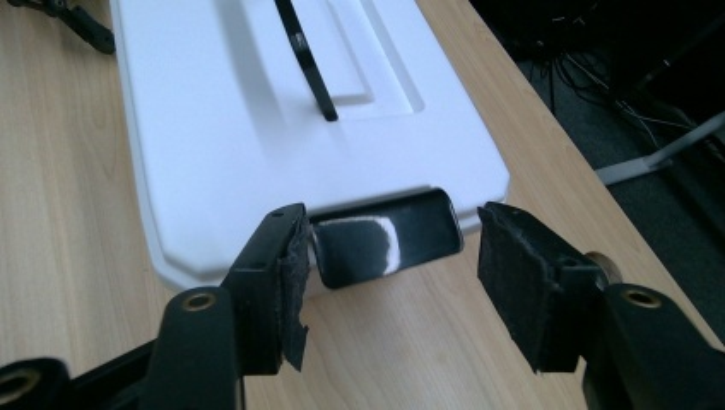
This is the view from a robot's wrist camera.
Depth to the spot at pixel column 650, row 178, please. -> 56.0 in
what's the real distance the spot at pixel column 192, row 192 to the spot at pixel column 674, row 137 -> 76.3 in
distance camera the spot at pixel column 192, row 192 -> 6.0 in
